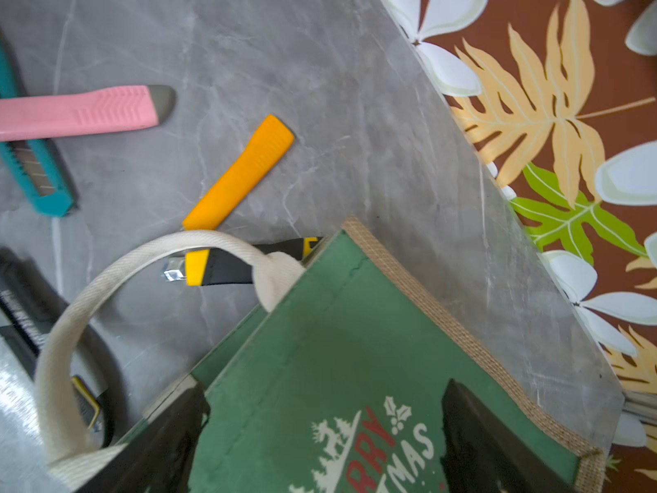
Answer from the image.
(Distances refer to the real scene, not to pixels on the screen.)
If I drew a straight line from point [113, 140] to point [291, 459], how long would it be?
about 0.266 m
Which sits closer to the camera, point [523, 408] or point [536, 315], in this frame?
point [523, 408]
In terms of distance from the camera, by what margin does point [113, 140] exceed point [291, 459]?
about 0.082 m
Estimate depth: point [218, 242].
about 0.214 m
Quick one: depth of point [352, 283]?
about 0.198 m
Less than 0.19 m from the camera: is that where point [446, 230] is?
no
